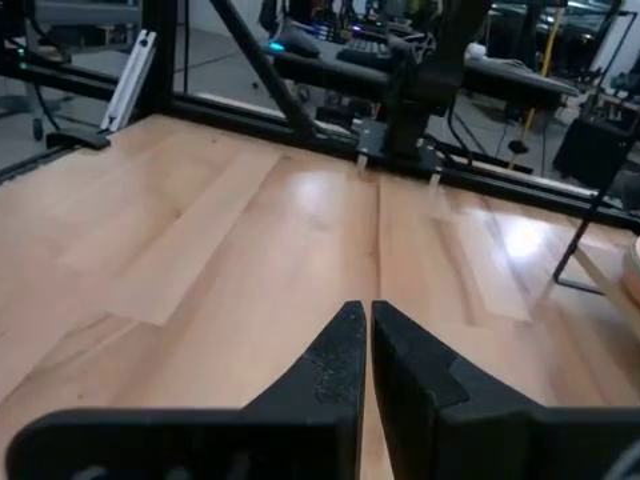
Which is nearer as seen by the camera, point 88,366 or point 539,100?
point 88,366

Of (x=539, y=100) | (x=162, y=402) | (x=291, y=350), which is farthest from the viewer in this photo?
(x=539, y=100)

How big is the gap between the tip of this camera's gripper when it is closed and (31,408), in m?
0.188

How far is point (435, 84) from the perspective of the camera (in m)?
0.549

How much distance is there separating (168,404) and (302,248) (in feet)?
0.622

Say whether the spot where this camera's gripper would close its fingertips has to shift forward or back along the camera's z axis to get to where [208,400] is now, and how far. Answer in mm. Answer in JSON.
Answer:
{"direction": "forward", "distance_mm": 121}

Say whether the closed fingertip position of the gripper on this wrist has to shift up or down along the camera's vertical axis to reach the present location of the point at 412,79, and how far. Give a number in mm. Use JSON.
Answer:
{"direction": "up", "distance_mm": 225}

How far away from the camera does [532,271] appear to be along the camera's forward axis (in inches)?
17.32

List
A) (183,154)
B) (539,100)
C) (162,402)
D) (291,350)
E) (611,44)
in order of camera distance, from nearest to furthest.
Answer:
(162,402), (291,350), (183,154), (539,100), (611,44)

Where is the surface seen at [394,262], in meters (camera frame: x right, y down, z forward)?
(0.068, 0.020, 0.398)

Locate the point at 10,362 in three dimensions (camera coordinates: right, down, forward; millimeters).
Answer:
(-160, 63, 225)

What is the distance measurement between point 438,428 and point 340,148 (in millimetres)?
581

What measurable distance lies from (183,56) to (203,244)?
1.267ft

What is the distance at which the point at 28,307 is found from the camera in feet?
0.853

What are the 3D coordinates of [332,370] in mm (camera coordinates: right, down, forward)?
(2, 21, 68)

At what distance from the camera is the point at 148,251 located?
0.333 m

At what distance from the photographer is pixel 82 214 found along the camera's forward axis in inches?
14.16

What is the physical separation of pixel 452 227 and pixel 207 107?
39.0cm

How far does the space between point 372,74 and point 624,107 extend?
3.866m

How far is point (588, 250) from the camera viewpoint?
1.328 feet

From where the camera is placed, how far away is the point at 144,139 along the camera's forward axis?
527 mm

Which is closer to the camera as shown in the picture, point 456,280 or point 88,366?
point 88,366

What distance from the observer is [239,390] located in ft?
0.786

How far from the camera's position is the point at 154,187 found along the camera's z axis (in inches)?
16.81

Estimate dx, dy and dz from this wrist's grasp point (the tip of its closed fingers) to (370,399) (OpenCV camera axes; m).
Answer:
(0.016, 0.074, 0.143)

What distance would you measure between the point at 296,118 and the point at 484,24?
0.269 m
